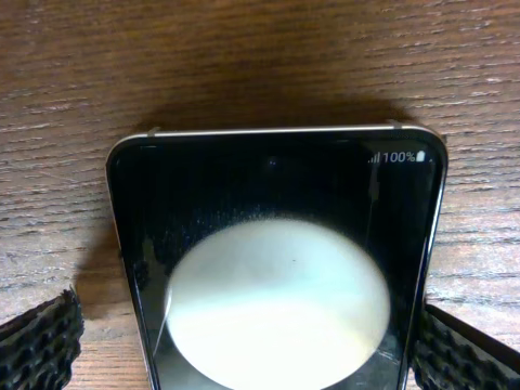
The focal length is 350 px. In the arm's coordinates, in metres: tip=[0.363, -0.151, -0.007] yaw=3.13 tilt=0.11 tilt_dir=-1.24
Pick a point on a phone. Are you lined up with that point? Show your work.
Phone: pixel (275, 218)
Going straight down, the gripper lands at: (247, 320)
Offset right in the image ~ 0.006 m
Offset up in the image ~ 0.033 m
Image right, in the arm's axes = (cos(yaw), sin(yaw)) = (cos(3.13), sin(3.13)) = (-1.000, 0.012)
Image up, in the arm's axes = (-sin(yaw), cos(yaw)) = (-0.012, -1.000)
Move = offset right * image right + offset up * image up = 0.006 * (-1.000, 0.012) + 0.033 * (-0.012, -1.000) = (-0.006, -0.033) m
Target = tip + move = (0.363, -0.151) + (-0.006, -0.033) = (0.357, -0.184) m
Length of the move = sqrt((-0.006)**2 + (-0.033)**2) = 0.034 m
Lined up (within 0.02 m)? 0.034 >= 0.02, so no
